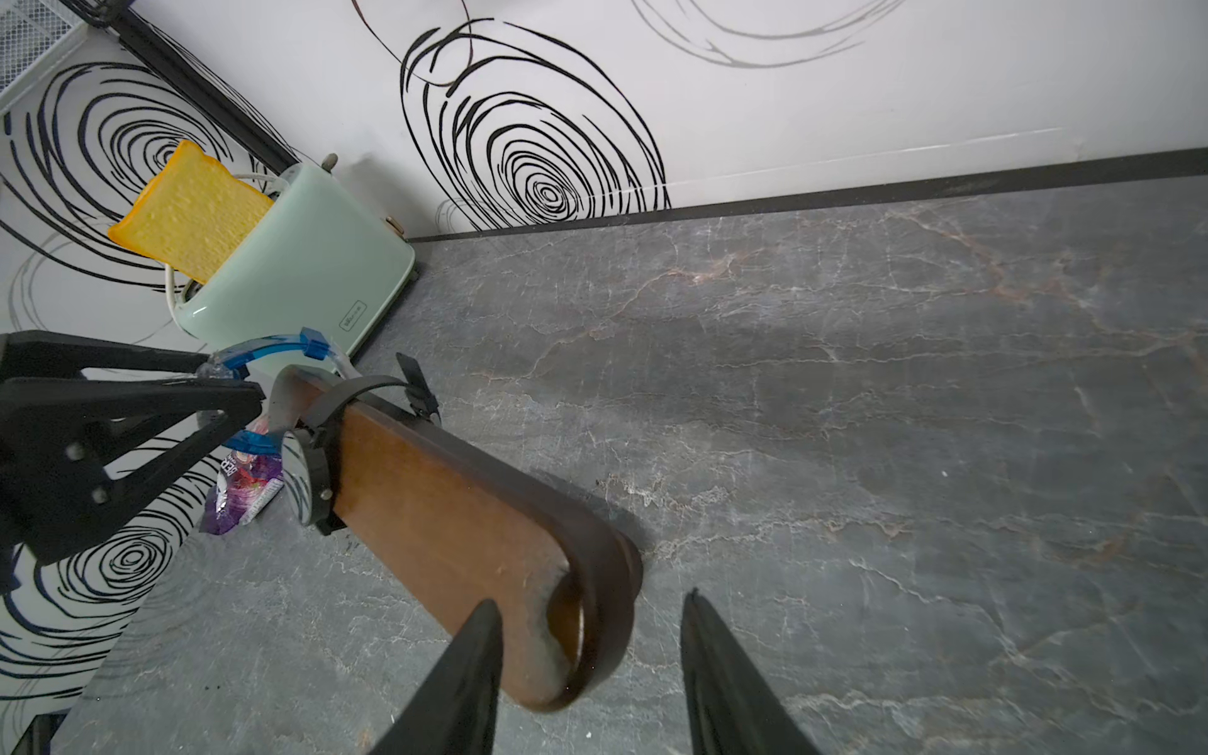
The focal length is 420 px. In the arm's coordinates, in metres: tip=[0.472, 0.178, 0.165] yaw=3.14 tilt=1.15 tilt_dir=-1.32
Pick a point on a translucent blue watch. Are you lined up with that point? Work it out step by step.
Translucent blue watch: at (289, 343)
Spot straight below the gripper: (593, 616)
Error right in the picture ≈ -0.188 m
Error up in the picture ≈ 0.138 m
Picture right, in the arm's axes = (cos(yaw), sin(yaw)) = (cos(3.14), sin(3.14)) = (-1.000, 0.002)
Picture up, in the arm's axes = (-sin(yaw), cos(yaw)) = (-0.002, -1.000)
Move = error right × picture right + error up × picture up = -0.188 × (-1.000, 0.002) + 0.138 × (-0.002, -1.000) = (0.188, -0.138) m
Target = tip + move = (0.472, 0.178) + (0.188, -0.138) = (0.660, 0.040) m
Distance to move = √(0.188² + (-0.138)²) = 0.233 m
Lined up (within 0.02 m)? 0.233 ≥ 0.02, so no
